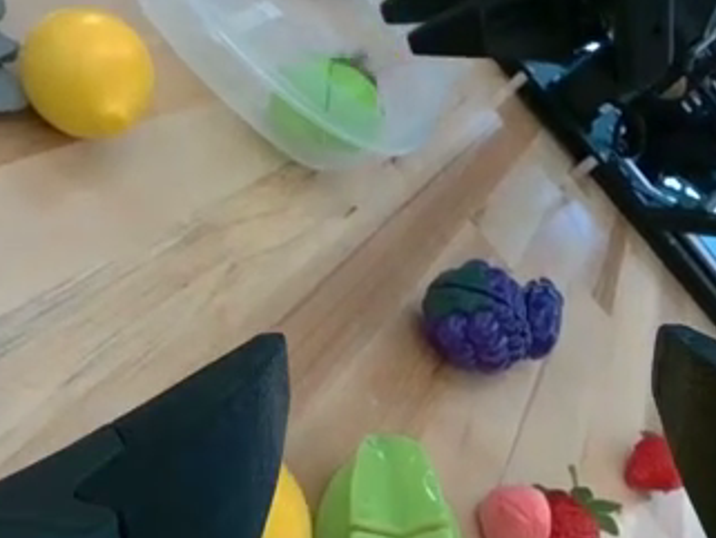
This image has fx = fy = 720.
### I'm about to grab the yellow toy lemon located at [85, 61]. How wide is it?
The real width of the yellow toy lemon located at [85, 61] is roughly 4.5 centimeters.

### The yellow toy lemon located at [85, 61] or the red strawberry located at [650, 474], farther from camera?
Looking at the yellow toy lemon located at [85, 61] and the red strawberry located at [650, 474], the one further back is the red strawberry.

